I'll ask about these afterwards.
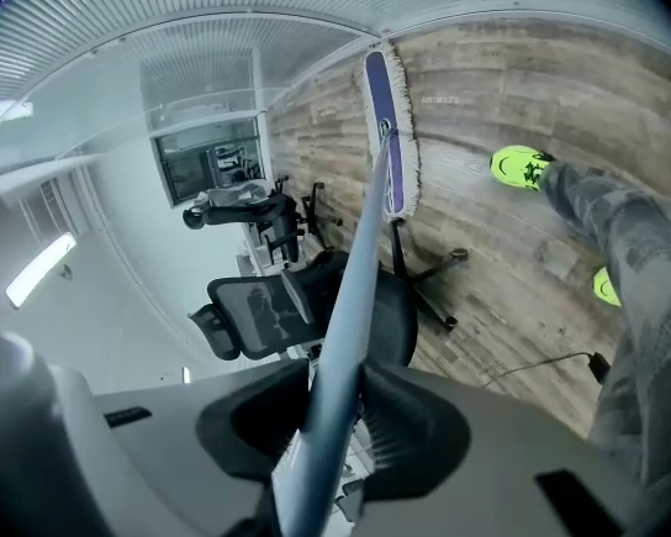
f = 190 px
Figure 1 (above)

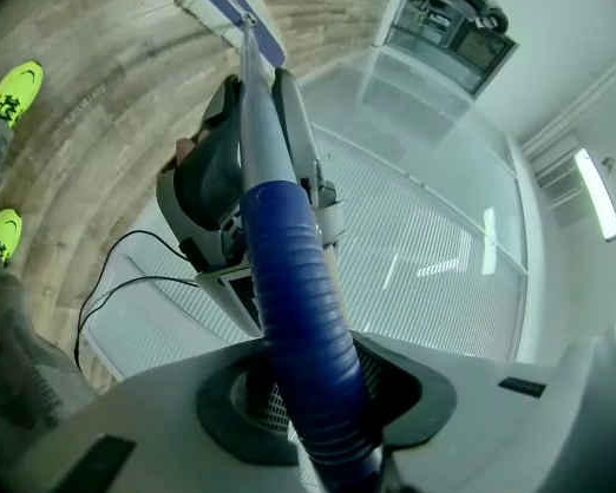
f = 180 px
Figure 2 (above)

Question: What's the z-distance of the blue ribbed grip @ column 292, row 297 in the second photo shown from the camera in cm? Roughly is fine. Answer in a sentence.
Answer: It's roughly 7 centimetres from the lens.

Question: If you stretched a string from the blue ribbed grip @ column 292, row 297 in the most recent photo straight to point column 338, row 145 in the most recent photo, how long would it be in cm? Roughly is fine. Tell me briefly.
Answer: ~114 centimetres

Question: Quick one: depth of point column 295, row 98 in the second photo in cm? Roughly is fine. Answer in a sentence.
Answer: Point column 295, row 98 in the second photo sits about 12 centimetres away.

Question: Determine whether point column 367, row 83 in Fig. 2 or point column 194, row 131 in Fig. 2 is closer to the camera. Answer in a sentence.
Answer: Point column 194, row 131 in Fig. 2 is nearer the lens.

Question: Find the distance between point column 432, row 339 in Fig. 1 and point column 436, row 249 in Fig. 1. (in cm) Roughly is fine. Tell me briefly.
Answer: Approximately 64 centimetres.

